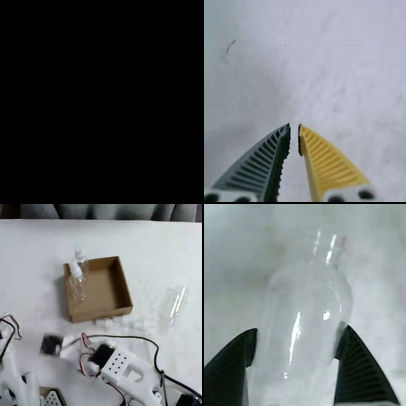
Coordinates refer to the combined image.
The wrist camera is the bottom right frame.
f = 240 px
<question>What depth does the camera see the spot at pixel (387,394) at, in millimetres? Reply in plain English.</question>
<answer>From where the picture was taken, the spot at pixel (387,394) is about 87 millimetres away.</answer>
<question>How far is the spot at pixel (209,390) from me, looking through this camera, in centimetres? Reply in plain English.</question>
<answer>The camera sees the spot at pixel (209,390) at a depth of 8.6 centimetres.</answer>
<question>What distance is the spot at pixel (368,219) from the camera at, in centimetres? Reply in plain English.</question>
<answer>The depth of the spot at pixel (368,219) is 15.7 centimetres.</answer>
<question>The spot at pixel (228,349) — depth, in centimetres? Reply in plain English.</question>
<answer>Along the camera's viewing axis, the spot at pixel (228,349) is 11.1 centimetres out.</answer>
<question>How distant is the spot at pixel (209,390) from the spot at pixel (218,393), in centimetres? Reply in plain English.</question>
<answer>From the spot at pixel (218,393) to the spot at pixel (209,390) it is 0.4 centimetres.</answer>
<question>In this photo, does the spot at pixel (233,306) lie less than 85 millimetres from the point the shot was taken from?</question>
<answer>no</answer>
